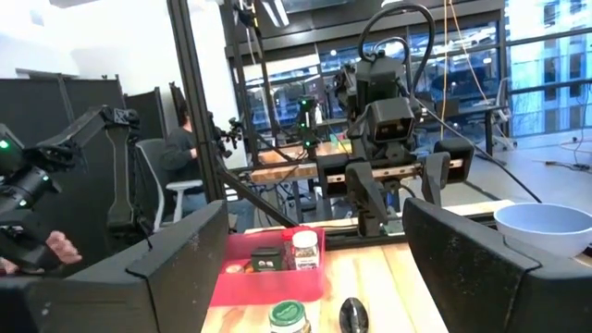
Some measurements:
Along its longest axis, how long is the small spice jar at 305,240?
68 mm

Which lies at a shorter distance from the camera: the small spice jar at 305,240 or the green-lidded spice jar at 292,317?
the green-lidded spice jar

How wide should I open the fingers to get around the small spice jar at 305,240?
44 mm

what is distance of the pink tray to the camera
540 mm

